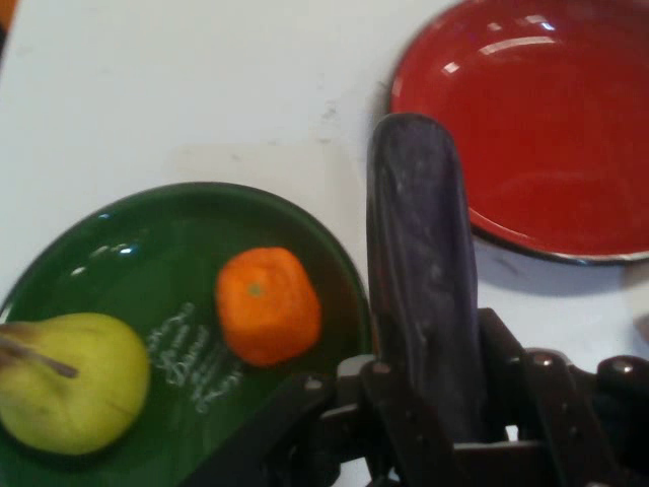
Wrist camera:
1. From the red plate seen at (536, 122), how far is the spot at (171, 461)?
A) 13.0 inches
B) 6.6 inches
C) 25.7 inches
D) 3.4 inches
A) 13.0 inches
2. Along the viewing direction, how far away is the eggplant seen at (422, 294)?
A) 3.2 inches
B) 13.7 inches
C) 6.6 inches
C) 6.6 inches
3. Find the depth of the red plate seen at (536, 122).
A) 17.4 inches
B) 38.1 inches
A) 17.4 inches
4. From this vantage point, how far off is the spot at (233, 238)?
A) 23.1 inches
B) 33.3 inches
C) 11.0 inches
D) 16.0 inches
D) 16.0 inches
